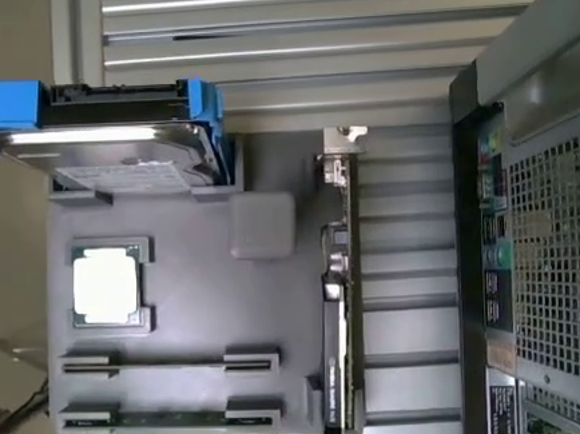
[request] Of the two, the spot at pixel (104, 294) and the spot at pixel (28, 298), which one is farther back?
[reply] The spot at pixel (28, 298)
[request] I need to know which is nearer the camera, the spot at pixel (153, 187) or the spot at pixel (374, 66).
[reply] The spot at pixel (153, 187)
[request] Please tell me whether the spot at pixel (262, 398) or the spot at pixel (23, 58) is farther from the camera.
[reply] The spot at pixel (23, 58)
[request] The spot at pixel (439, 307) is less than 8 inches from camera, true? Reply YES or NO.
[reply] NO
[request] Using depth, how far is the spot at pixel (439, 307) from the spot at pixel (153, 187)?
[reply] 8.3 inches
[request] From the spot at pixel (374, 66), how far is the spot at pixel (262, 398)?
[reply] 9.6 inches
